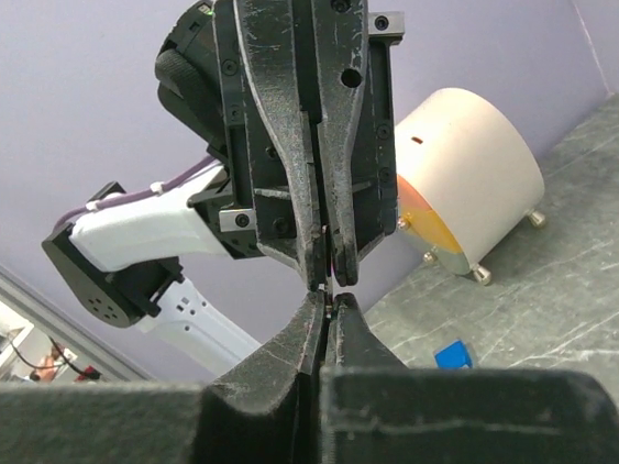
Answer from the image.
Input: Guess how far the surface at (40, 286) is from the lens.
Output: 80.1 centimetres
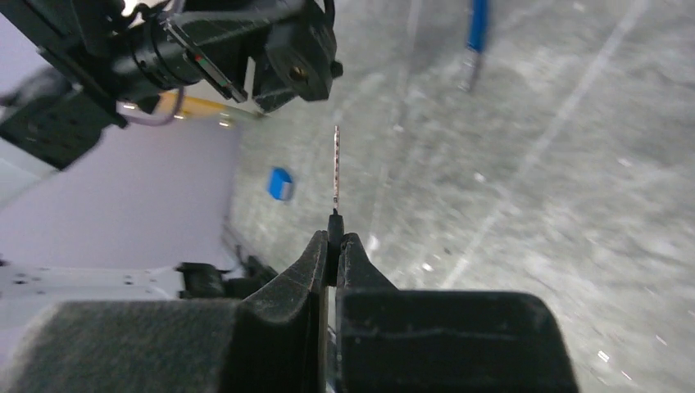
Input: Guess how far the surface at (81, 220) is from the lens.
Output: 68.2 centimetres
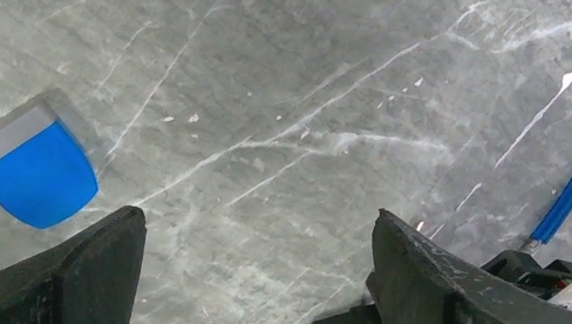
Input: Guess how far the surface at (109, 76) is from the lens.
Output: 24.5 centimetres
